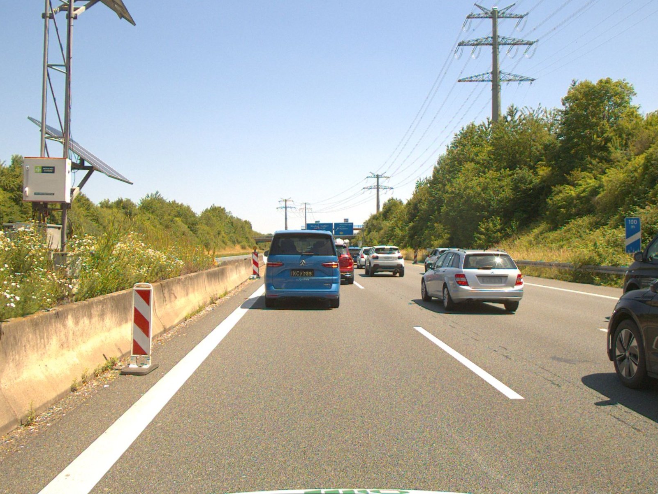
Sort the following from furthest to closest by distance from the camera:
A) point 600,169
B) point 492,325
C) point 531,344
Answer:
point 600,169
point 492,325
point 531,344

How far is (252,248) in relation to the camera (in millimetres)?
32065

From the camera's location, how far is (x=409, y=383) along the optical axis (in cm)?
749

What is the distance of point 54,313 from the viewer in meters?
6.86

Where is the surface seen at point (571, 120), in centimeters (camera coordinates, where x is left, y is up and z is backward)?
(-1984, 985, -5457)

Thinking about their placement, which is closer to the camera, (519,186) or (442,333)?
(442,333)

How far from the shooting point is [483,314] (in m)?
15.2

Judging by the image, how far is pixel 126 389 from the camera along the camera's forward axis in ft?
23.1

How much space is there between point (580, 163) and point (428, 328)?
43.0 metres

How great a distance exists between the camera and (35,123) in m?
10.0

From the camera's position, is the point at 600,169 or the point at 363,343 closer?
the point at 363,343

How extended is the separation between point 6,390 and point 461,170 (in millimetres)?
68700

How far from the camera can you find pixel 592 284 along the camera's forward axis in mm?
27529

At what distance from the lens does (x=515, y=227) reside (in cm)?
5711

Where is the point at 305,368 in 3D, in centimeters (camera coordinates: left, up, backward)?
(29, -145, -833)

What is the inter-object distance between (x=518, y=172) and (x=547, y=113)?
10.0 metres

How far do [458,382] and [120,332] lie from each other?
14.4 ft

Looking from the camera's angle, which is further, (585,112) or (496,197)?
(496,197)

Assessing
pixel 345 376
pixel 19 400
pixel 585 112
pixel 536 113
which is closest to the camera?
pixel 19 400

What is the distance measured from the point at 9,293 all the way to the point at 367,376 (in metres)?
4.01

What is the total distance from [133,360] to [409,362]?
353 cm

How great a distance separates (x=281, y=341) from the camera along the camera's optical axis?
417 inches

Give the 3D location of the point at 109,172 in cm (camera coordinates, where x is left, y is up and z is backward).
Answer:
(340, 109, -1023)
